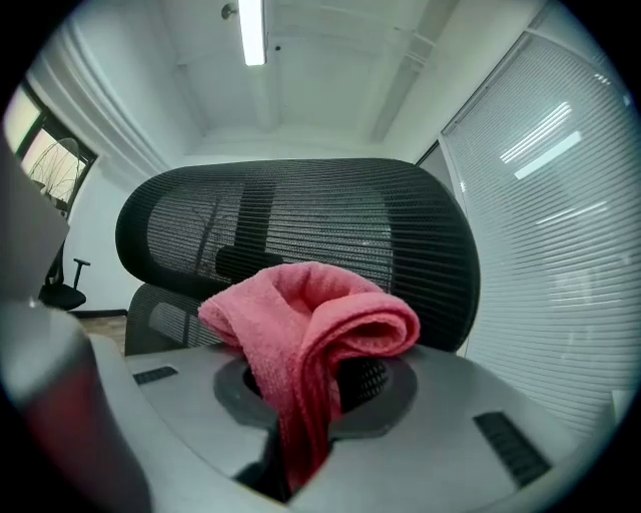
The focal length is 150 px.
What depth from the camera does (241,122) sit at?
1886 millimetres

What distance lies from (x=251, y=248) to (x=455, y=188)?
1.226 m

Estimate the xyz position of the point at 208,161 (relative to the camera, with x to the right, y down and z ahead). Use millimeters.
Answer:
(-1579, -1282, 1647)

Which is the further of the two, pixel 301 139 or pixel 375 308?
pixel 301 139

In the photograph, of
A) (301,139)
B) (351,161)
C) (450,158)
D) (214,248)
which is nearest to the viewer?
(351,161)

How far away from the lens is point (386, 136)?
6.346 ft

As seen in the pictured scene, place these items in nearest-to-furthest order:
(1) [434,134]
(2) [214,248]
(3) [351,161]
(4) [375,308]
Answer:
(4) [375,308]
(3) [351,161]
(2) [214,248]
(1) [434,134]

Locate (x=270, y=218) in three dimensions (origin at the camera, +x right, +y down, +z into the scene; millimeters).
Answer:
(-48, -33, 139)

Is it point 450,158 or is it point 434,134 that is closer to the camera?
point 450,158

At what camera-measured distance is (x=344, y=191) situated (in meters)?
0.120

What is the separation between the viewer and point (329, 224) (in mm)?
122

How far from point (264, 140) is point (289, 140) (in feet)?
1.241

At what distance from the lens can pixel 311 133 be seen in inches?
80.07

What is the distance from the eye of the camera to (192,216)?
0.138 m

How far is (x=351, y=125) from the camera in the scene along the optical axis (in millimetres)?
1971

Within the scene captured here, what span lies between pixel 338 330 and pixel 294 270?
0.043m

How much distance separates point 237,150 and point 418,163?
2.288 metres

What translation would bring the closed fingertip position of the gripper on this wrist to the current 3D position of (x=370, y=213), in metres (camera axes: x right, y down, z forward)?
(0.045, -0.083, 0.005)

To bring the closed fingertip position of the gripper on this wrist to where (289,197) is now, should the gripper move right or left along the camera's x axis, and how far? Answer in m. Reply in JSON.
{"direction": "left", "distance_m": 0.022}

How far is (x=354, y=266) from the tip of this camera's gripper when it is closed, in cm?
5.4

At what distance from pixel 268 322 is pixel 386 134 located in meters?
2.875

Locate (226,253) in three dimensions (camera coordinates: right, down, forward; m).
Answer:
(-0.098, 0.001, 0.142)

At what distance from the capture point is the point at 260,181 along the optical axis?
145mm

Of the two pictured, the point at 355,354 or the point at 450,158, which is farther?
the point at 450,158

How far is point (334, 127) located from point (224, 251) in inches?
110.19

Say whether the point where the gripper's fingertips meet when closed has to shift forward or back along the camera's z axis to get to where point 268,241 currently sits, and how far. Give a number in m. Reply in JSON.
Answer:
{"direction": "forward", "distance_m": 0.032}

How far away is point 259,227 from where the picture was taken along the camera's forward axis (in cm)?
14.1
